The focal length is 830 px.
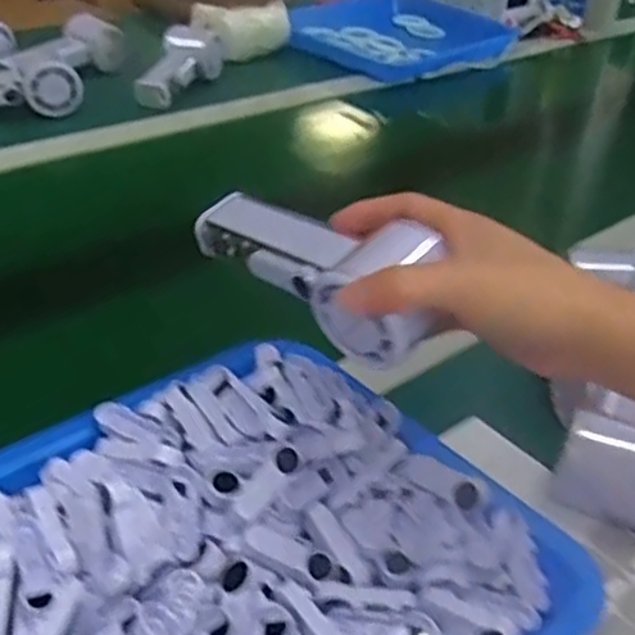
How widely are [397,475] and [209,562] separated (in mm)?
113

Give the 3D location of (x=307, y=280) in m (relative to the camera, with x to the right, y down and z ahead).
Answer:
(-0.005, -0.019, 0.424)

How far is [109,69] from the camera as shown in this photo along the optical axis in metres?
1.019

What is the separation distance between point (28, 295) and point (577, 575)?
1.800 ft

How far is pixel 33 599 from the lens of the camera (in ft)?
1.203

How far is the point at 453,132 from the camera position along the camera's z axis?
135.5 centimetres

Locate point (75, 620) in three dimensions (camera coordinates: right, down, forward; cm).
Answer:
(-10.5, 13.1, 36.6)

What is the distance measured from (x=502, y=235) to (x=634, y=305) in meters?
0.071

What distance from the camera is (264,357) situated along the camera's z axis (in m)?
0.517

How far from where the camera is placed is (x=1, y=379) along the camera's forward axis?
2.430 feet

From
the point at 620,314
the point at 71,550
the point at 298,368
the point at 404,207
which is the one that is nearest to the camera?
the point at 620,314

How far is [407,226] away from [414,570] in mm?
172

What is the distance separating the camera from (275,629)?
0.377 meters

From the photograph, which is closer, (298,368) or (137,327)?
(298,368)

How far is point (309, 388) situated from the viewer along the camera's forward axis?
1.576ft

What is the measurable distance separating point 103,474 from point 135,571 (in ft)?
0.225

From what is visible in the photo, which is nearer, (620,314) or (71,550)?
(620,314)

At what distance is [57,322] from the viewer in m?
0.767

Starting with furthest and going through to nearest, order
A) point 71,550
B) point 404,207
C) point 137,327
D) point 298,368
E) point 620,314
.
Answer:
point 137,327, point 298,368, point 404,207, point 71,550, point 620,314

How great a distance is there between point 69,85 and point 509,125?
2.618 feet

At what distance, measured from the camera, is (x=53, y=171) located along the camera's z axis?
2.551ft

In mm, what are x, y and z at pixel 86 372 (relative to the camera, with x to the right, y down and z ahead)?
(-208, 50, 760)

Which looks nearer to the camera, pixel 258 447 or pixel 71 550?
pixel 71 550
